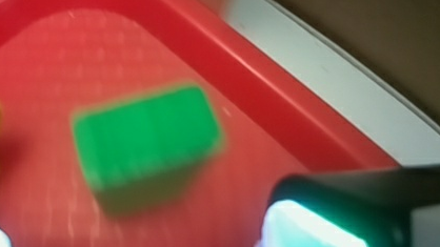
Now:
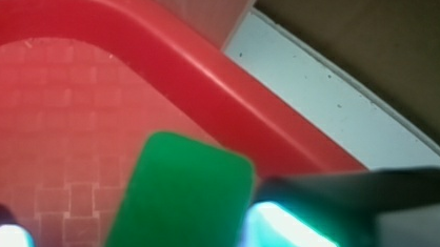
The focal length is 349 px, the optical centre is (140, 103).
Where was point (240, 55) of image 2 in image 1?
[242, 25]
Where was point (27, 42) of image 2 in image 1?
[70, 12]
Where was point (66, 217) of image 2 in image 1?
moved
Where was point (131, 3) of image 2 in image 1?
out of view
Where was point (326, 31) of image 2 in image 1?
[314, 5]
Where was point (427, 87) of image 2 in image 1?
[398, 51]
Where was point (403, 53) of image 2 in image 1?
[376, 22]
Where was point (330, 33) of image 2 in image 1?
[317, 7]
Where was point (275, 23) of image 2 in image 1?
[273, 1]
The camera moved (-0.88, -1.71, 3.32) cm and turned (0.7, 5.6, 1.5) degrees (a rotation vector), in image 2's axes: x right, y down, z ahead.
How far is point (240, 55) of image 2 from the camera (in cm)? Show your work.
Same point in image 1: (242, 25)
Lens distortion: small
Corrected for the turn = (242, 25) rotated by (-0.7, -5.6, -1.5) degrees = (204, 29)
Disparity in x = 204 - 240 = -36 px
Pixels from centre = 204 - 140 = 64 px
Depth = (focal length * move right - pixels from centre * move ahead) / disparity = (349 * (-0.88) - 64 * 3.32) / (-36) = (-307.12 - 212.48) / (-36) = -519.6 / (-36) = 14.4 cm
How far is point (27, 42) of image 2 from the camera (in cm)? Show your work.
Same point in image 1: (70, 12)
Lens distortion: small
Corrected for the turn = (70, 12) rotated by (-0.7, -5.6, -1.5) degrees = (32, 17)
Disparity in y = 17 - 42 = -25 px
Pixels from centre = 17 - 103 = -86 px
Depth = (focal length * move down - pixels from centre * move ahead) / disparity = (349 * (-1.71) - (-86) * 3.32) / (-25) = (-596.79 - (-285.52)) / (-25) = -311.27 / (-25) = 12.5 cm
